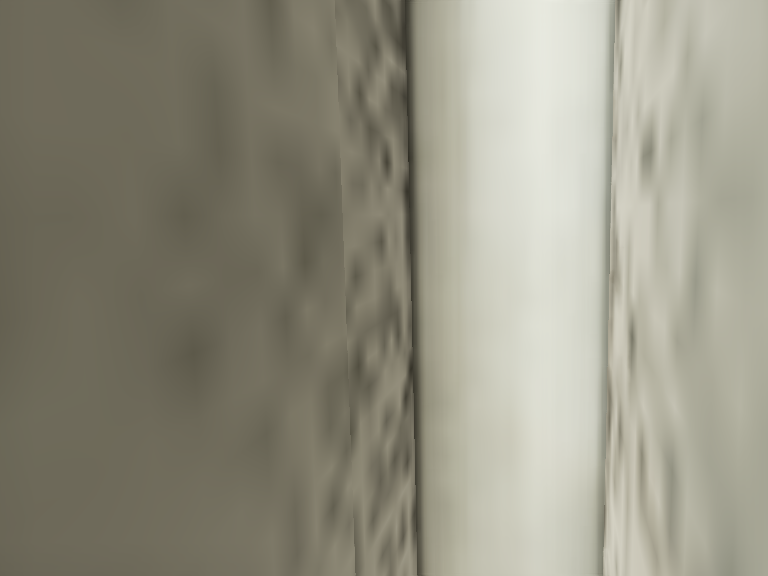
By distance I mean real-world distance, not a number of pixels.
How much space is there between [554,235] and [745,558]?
26.2 cm

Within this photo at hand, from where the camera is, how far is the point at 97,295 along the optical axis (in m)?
0.117

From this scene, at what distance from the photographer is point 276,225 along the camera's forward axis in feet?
0.626

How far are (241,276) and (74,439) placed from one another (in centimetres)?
7.0

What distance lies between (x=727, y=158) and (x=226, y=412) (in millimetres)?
137

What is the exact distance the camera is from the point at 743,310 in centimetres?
9.5

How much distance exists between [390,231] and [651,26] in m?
0.166

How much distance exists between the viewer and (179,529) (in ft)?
0.469

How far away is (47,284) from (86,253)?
0.43 inches

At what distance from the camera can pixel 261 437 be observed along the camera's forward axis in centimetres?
18.2

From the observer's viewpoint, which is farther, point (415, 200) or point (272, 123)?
point (415, 200)

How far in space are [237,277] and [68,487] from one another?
7.3 centimetres

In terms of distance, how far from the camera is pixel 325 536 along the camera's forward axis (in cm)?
23.5

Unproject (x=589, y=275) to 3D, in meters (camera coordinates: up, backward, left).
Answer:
(0.007, -0.337, -0.122)

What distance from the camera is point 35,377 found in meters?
0.103

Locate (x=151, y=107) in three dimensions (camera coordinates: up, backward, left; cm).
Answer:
(4.2, -13.2, 5.4)

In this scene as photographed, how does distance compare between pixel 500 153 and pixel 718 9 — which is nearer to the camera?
pixel 718 9

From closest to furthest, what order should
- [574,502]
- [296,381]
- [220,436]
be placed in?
[220,436] → [296,381] → [574,502]

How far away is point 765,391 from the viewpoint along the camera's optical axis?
85 millimetres

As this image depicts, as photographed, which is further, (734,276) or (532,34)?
(532,34)

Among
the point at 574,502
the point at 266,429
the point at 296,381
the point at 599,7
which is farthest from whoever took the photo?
the point at 574,502

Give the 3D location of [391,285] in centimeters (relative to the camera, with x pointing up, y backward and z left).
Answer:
(0.1, -32.5, -0.4)

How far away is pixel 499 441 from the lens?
1.199 ft
